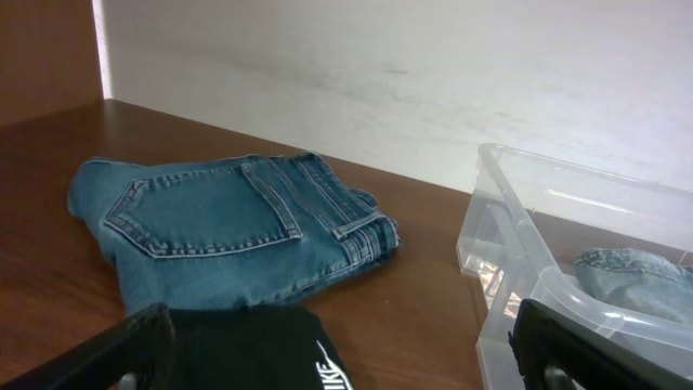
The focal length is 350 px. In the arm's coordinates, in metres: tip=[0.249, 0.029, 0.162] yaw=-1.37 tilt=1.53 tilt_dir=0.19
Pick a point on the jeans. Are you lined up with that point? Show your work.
Jeans: at (232, 233)
Spot straight below the gripper: below the image
Error right in the image ≈ -0.079 m
Error up in the image ≈ 0.191 m
Image right, in the arm's axes = (cos(yaw), sin(yaw)) = (cos(-1.37), sin(-1.37)) = (0.199, -0.980)
Image up, in the arm's axes = (-sin(yaw), cos(yaw)) = (0.980, 0.199)
Move = error right × image right + error up × image up = -0.079 × (0.199, -0.980) + 0.191 × (0.980, 0.199) = (0.171, 0.115) m
Goal = tip + move = (0.249, 0.029) + (0.171, 0.115) = (0.420, 0.144) m
Length of the move = √(0.171² + 0.115²) = 0.206 m
Lined up (within 0.02 m)? 0.206 ≥ 0.02, so no
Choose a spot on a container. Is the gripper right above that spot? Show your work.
Container: at (554, 209)
Spot straight below the gripper: below the image
Error right in the image ≈ 0.277 m
Error up in the image ≈ 0.299 m
Image right, in the arm's axes = (cos(yaw), sin(yaw)) = (cos(-1.37), sin(-1.37)) = (0.199, -0.980)
Image up, in the arm's axes = (-sin(yaw), cos(yaw)) = (0.980, 0.199)
Move = error right × image right + error up × image up = 0.277 × (0.199, -0.980) + 0.299 × (0.980, 0.199) = (0.348, -0.212) m
Goal = tip + move = (0.249, 0.029) + (0.348, -0.212) = (0.597, -0.183) m
Length of the move = √(0.348² + (-0.212)²) = 0.407 m
Lined up (within 0.02 m)? 0.407 ≥ 0.02, so no
